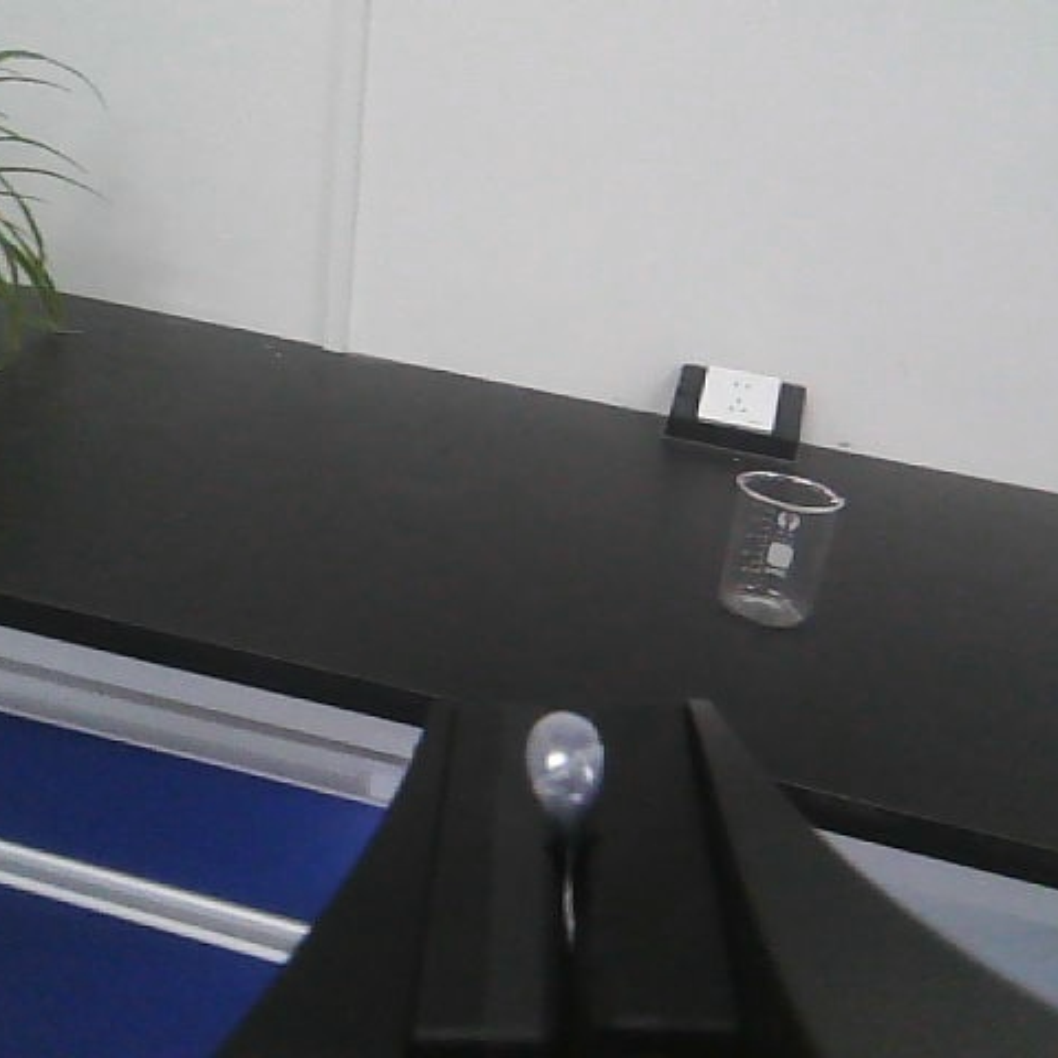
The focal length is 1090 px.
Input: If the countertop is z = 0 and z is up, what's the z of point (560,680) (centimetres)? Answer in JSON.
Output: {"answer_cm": 0}
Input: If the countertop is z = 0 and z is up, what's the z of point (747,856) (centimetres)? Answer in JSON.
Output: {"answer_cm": 29}
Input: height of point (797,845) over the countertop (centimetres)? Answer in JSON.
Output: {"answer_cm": 29}
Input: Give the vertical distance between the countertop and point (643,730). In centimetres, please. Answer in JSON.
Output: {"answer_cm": 28}
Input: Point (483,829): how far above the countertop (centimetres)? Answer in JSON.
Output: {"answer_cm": 28}
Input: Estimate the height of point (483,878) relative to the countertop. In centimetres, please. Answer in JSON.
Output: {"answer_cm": 28}
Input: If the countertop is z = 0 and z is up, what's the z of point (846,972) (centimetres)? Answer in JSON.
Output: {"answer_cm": 29}
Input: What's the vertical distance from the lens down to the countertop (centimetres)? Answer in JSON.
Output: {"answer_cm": 34}
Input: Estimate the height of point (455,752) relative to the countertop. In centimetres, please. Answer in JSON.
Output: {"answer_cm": 28}
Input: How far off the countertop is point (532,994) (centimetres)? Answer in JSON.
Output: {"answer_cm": 28}
